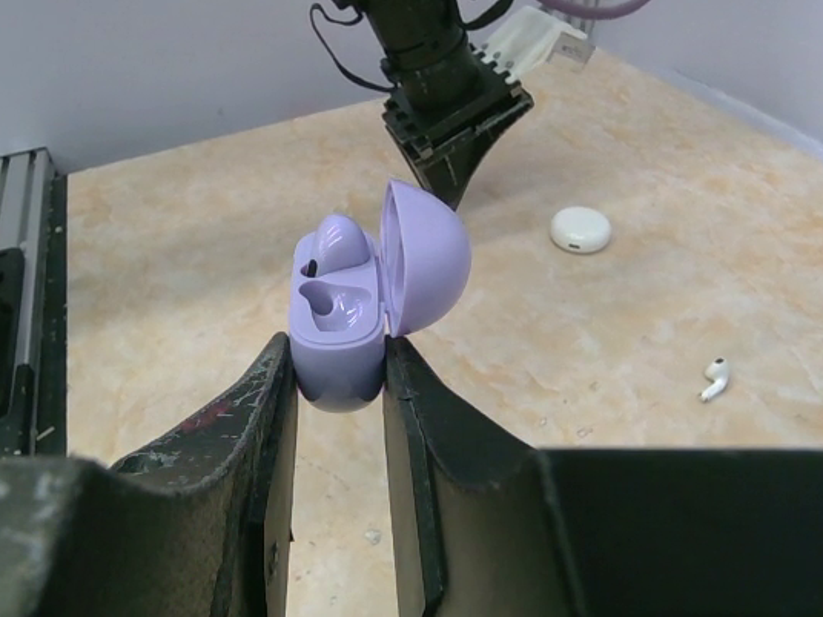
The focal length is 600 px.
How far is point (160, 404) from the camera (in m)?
0.41
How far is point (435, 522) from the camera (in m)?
0.07
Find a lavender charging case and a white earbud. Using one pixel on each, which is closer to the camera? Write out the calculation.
Lavender charging case: at (358, 287), depth ≈ 13.3 cm
White earbud: at (717, 372), depth ≈ 38.8 cm
Comparison: 13.3 < 38.8
Closer to the camera: lavender charging case
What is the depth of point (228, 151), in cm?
67.7
